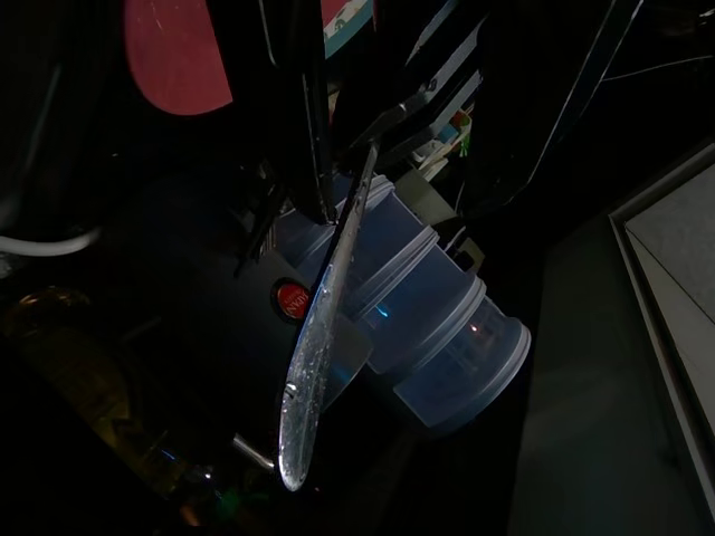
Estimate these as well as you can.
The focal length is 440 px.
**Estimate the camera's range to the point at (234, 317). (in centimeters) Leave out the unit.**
37.9

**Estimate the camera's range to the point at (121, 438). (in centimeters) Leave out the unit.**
39.4

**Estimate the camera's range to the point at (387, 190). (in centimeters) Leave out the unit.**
69.8

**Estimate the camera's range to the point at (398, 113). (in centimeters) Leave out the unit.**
11.0

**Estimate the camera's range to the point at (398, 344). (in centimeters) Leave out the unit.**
63.3

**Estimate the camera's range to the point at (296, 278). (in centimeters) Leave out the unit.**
42.3

